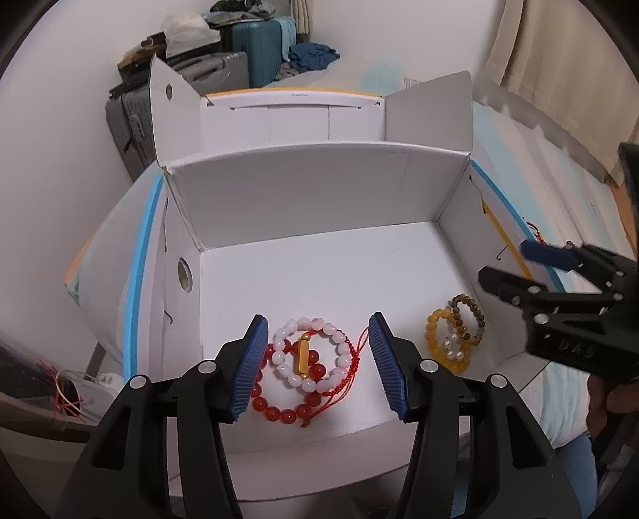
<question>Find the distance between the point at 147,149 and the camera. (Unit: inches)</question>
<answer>about 19.5in</answer>
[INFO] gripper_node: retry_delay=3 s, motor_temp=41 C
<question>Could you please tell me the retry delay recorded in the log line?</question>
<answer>The retry delay is 3 s.</answer>
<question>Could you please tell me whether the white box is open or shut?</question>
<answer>Open</answer>
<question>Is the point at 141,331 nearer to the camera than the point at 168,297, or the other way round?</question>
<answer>the point at 141,331</answer>
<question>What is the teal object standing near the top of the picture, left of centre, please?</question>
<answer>A suitcase</answer>
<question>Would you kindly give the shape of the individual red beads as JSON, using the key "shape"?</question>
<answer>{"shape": "round"}</answer>
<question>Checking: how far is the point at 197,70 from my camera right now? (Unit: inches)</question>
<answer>about 17.9in</answer>
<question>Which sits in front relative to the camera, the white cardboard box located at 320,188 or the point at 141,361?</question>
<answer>the point at 141,361</answer>
